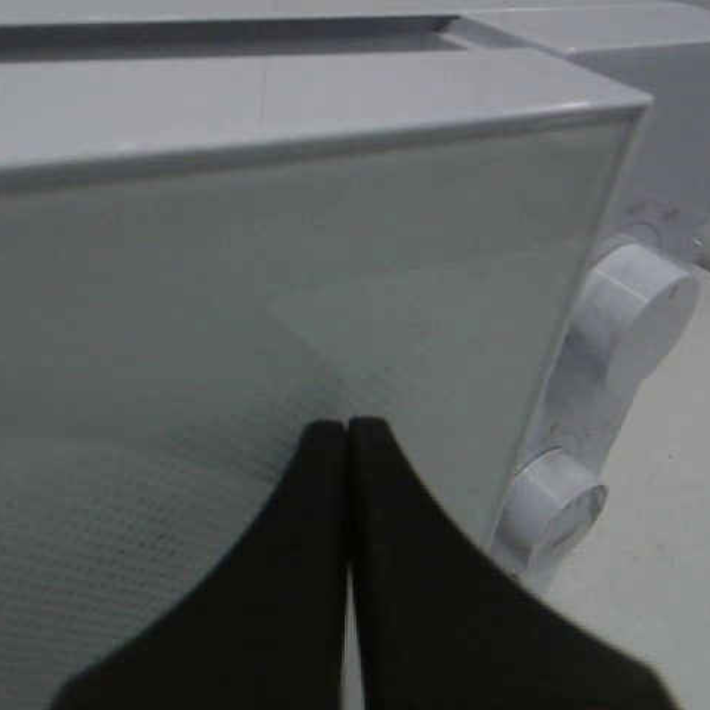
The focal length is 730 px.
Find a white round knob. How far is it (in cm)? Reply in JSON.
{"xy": [553, 502], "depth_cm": 23.3}
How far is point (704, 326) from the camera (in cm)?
55.8
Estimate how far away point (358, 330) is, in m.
0.12
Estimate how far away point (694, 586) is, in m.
0.35
